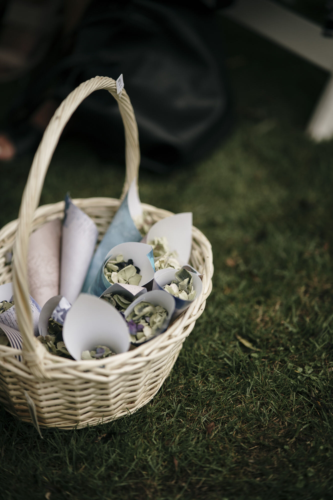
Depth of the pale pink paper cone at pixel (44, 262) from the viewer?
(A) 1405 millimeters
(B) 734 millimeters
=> (B)
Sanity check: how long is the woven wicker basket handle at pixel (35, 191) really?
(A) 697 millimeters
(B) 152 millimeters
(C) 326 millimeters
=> (C)
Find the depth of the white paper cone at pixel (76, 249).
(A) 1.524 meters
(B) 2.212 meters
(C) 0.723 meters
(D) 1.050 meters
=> (C)
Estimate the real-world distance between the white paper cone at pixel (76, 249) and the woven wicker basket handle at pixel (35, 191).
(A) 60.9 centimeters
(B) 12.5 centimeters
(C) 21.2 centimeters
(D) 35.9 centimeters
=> (C)
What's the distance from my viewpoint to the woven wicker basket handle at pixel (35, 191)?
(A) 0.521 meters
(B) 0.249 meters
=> (A)
